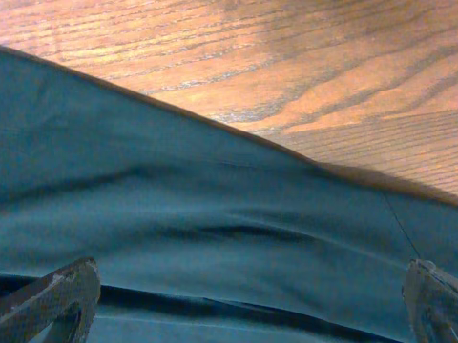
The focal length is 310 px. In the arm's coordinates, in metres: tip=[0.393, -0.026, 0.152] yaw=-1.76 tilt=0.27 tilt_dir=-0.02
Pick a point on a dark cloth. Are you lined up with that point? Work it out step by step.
Dark cloth: at (251, 251)
Going straight down, the gripper lands at: (260, 181)
Error right in the picture ≈ -0.008 m
Error up in the picture ≈ -0.062 m
Picture right, in the arm's axes = (cos(yaw), sin(yaw)) = (cos(-1.76), sin(-1.76)) = (-0.188, -0.982)
Picture up, in the arm's axes = (-sin(yaw), cos(yaw)) = (0.982, -0.188)
Move = error right × picture right + error up × picture up = -0.008 × (-0.188, -0.982) + (-0.062) × (0.982, -0.188) = (-0.059, 0.020) m
New position = tip + move = (0.393, -0.026) + (-0.059, 0.020) = (0.334, -0.006) m
Length of the move = √((-0.059)² + 0.020²) = 0.062 m
Lined up (within 0.02 m)? 0.062 ≥ 0.02, so no
